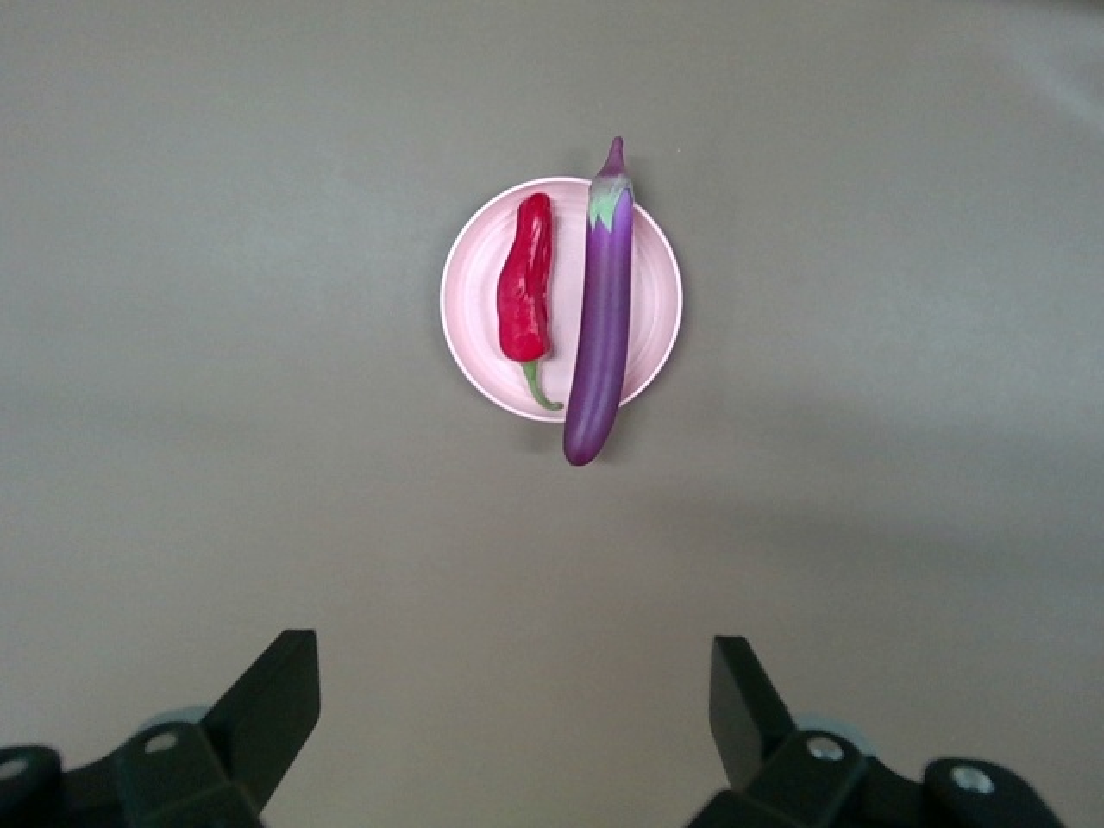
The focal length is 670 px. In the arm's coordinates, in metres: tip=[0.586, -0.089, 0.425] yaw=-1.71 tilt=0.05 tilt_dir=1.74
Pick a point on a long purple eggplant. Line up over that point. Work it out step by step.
Long purple eggplant: at (608, 276)
Going straight down, the gripper lands at: (566, 451)
Error right in the image ≈ 0.034 m
Error up in the image ≈ 0.136 m
Image right, in the arm's axes = (cos(yaw), sin(yaw)) = (cos(-1.71), sin(-1.71)) = (-0.139, -0.990)
Image up, in the arm's axes = (-sin(yaw), cos(yaw)) = (0.990, -0.139)
Move = error right × image right + error up × image up = 0.034 × (-0.139, -0.990) + 0.136 × (0.990, -0.139) = (0.130, -0.053) m
Target = tip + move = (0.586, -0.089) + (0.130, -0.053) = (0.716, -0.142) m
Length of the move = √(0.130² + (-0.053)²) = 0.140 m
Lined up before moving (within 0.02 m)? 0.140 ≥ 0.02, so no
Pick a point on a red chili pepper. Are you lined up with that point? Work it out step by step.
Red chili pepper: at (523, 280)
Going straight down, the gripper lands at: (566, 451)
Error right in the image ≈ -0.032 m
Error up in the image ≈ 0.137 m
Image right, in the arm's axes = (cos(yaw), sin(yaw)) = (cos(-1.71), sin(-1.71)) = (-0.139, -0.990)
Image up, in the arm's axes = (-sin(yaw), cos(yaw)) = (0.990, -0.139)
Move = error right × image right + error up × image up = -0.032 × (-0.139, -0.990) + 0.137 × (0.990, -0.139) = (0.140, 0.013) m
Target = tip + move = (0.586, -0.089) + (0.140, 0.013) = (0.726, -0.076) m
Length of the move = √(0.140² + 0.013²) = 0.141 m
Lined up (within 0.02 m)? 0.141 ≥ 0.02, so no
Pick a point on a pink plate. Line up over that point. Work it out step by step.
Pink plate: at (470, 314)
Going straight down, the gripper lands at: (566, 451)
Error right in the image ≈ -0.081 m
Error up in the image ≈ 0.112 m
Image right, in the arm's axes = (cos(yaw), sin(yaw)) = (cos(-1.71), sin(-1.71)) = (-0.139, -0.990)
Image up, in the arm's axes = (-sin(yaw), cos(yaw)) = (0.990, -0.139)
Move = error right × image right + error up × image up = -0.081 × (-0.139, -0.990) + 0.112 × (0.990, -0.139) = (0.122, 0.065) m
Target = tip + move = (0.586, -0.089) + (0.122, 0.065) = (0.708, -0.024) m
Length of the move = √(0.122² + 0.065²) = 0.138 m
Lined up before moving (within 0.02 m)? 0.138 ≥ 0.02, so no
